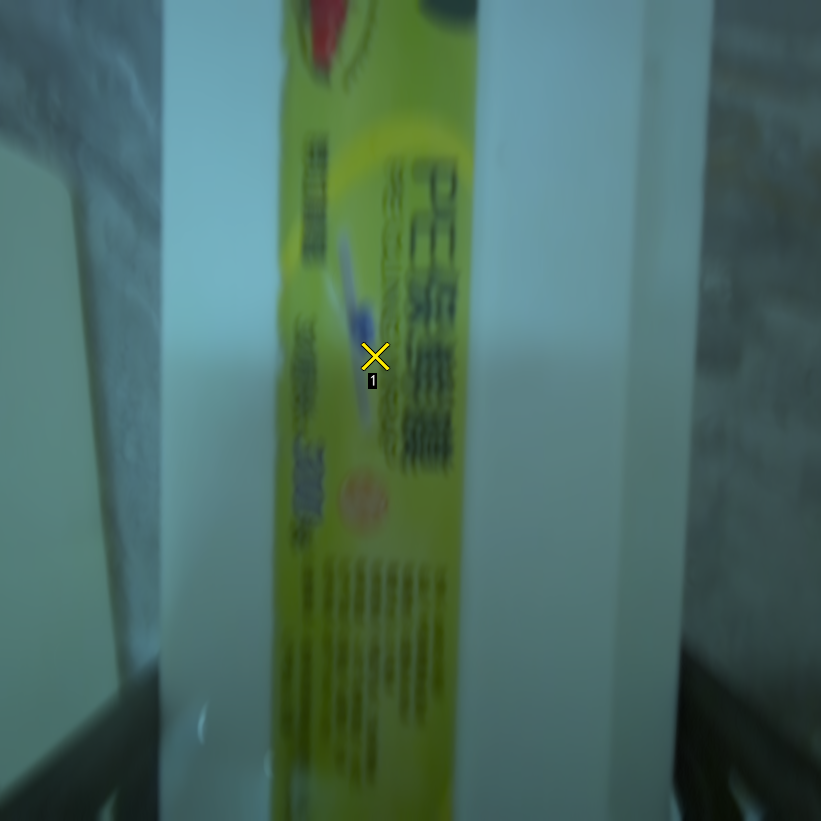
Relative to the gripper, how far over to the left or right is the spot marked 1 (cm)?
Left 0.8 cm.

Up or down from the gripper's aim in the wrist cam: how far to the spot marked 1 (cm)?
Up 6.4 cm.

